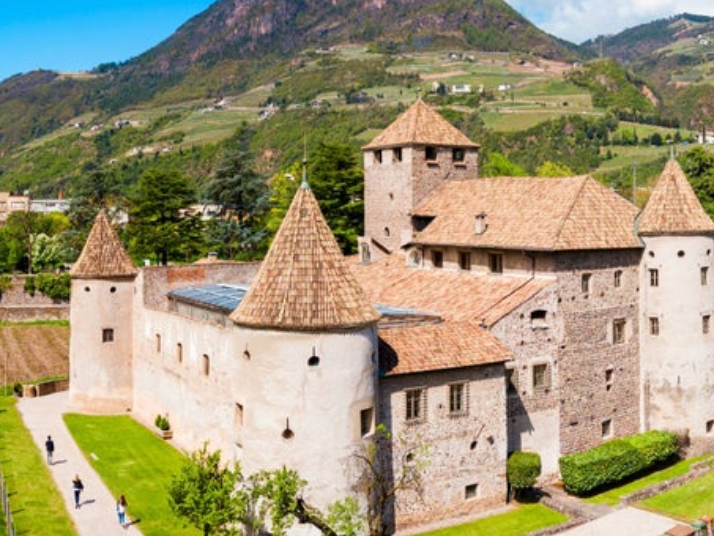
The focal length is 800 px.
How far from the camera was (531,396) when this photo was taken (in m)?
34.6

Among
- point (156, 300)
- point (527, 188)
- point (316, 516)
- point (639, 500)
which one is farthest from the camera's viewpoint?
point (156, 300)

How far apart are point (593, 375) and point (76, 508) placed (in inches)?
933

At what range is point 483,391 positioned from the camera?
3190 centimetres

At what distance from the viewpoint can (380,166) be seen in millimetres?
49586

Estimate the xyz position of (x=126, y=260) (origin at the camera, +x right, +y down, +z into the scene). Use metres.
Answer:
(-14.44, -0.45, 50.83)

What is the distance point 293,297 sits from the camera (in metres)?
27.3

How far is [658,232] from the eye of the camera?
3773cm

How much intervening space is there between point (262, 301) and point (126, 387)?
2661 cm

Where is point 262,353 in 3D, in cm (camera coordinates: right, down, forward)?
(-323, 295, 2756)

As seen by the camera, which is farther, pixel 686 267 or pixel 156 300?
pixel 156 300

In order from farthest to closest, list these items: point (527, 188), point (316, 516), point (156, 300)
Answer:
point (156, 300) → point (527, 188) → point (316, 516)

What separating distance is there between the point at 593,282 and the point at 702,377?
7447mm

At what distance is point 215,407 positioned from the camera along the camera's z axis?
3784 cm

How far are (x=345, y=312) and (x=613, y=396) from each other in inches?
680

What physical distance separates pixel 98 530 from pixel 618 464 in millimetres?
22057

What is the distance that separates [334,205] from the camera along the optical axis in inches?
2725

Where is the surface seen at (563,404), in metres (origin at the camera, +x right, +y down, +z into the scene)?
(9.42, 6.21, 35.82)

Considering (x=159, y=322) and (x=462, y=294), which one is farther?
(x=159, y=322)

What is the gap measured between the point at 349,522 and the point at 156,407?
78.8 ft

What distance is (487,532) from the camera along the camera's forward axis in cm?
3052

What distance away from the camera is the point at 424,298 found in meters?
38.8
